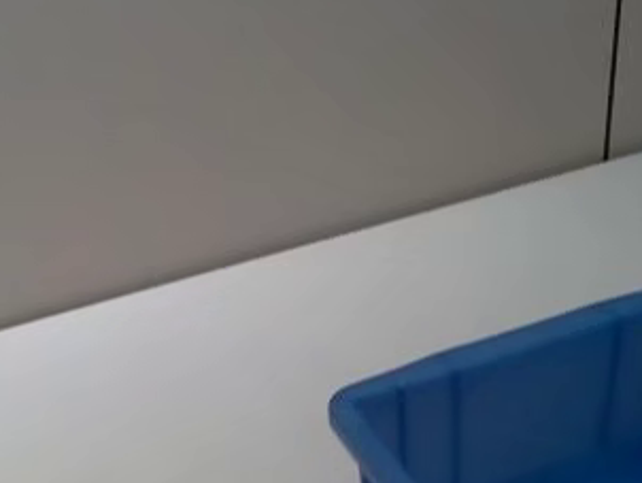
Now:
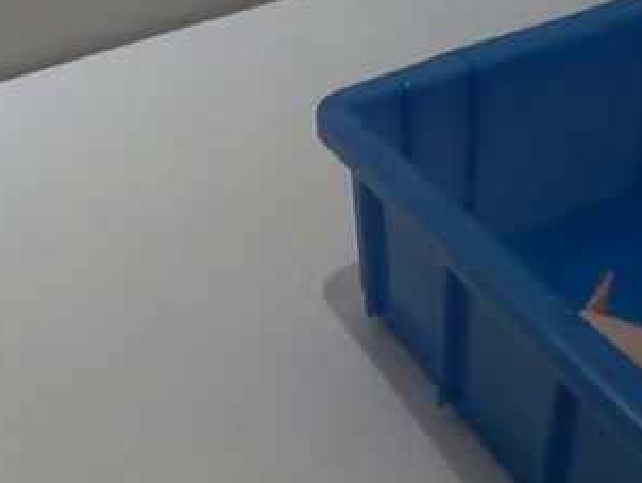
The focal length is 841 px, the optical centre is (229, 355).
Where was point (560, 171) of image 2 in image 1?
[529, 441]
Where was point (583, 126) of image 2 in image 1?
[546, 408]
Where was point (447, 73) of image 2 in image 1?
[432, 376]
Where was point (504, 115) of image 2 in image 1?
[480, 404]
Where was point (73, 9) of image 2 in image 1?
[130, 252]
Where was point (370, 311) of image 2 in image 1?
out of view
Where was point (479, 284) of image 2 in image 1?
out of view
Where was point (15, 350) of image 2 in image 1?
out of view
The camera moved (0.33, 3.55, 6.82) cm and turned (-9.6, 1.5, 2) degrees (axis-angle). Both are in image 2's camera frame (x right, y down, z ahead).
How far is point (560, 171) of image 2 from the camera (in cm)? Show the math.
In image 1: (529, 441)
Lens distortion: small
With the camera's turn undone = (529, 441) rotated by (9.6, -1.5, -2) degrees = (504, 290)
Disparity in y = 290 − 171 = 119 px
Pixels from centre = 290 − 355 = -65 px
Depth = (focal length × move down − pixels from centre × move ahead) / disparity = (841 × 3.55 − (-65) × 6.82) / 119 = (2985.55 − (-443.3)) / 119 = 3428.85 / 119 = 28.8 cm
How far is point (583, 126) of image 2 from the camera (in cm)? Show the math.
In image 1: (546, 408)
Lens distortion: small
With the camera's turn undone = (546, 408) rotated by (9.6, -1.5, -2) degrees = (522, 256)
Disparity in y = 256 − 126 = 130 px
Pixels from centre = 256 − 355 = -99 px
Depth = (focal length × move down − pixels from centre × move ahead) / disparity = (841 × 3.55 − (-99) × 6.82) / 130 = (2985.55 − (-675.18)) / 130 = 3660.73 / 130 = 28.2 cm
